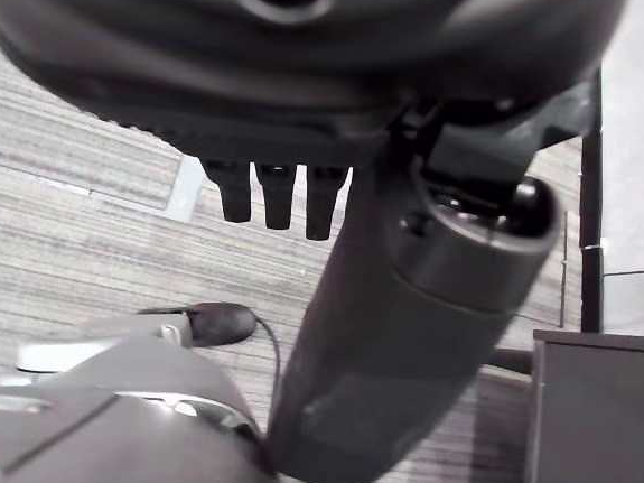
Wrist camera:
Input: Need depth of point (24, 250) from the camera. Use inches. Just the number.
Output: 19.7
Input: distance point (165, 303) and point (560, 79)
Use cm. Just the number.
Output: 60.8
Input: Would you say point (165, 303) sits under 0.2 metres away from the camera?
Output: No.
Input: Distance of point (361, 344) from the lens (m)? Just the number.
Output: 0.077
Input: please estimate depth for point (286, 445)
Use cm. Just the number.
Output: 11.7
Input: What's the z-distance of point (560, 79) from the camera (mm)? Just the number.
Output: 46
